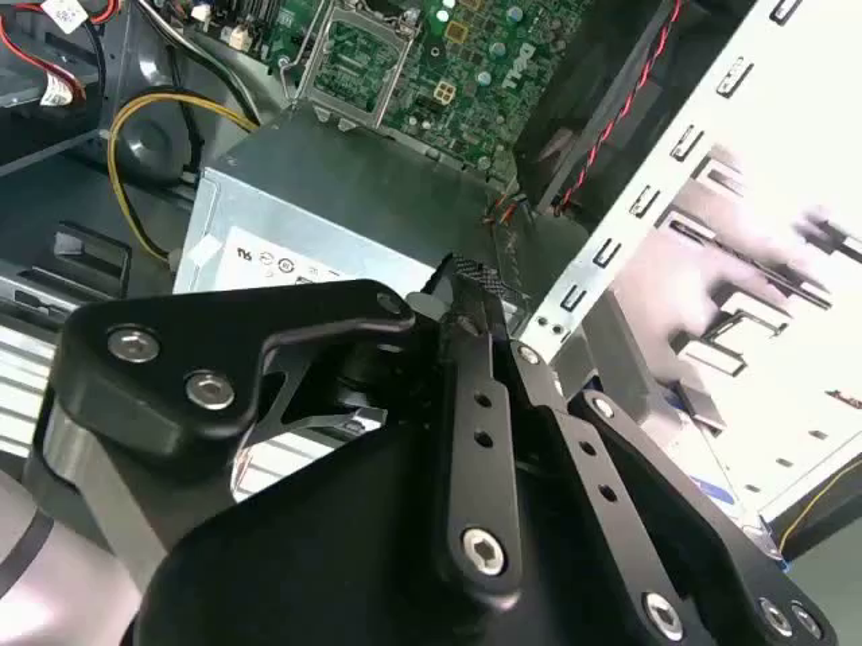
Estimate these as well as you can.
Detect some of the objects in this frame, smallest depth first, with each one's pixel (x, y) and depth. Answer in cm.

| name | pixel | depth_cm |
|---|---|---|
| silver power supply unit | [301, 199] | 21.2 |
| yellow cable | [132, 106] | 28.7 |
| green motherboard | [474, 73] | 30.5 |

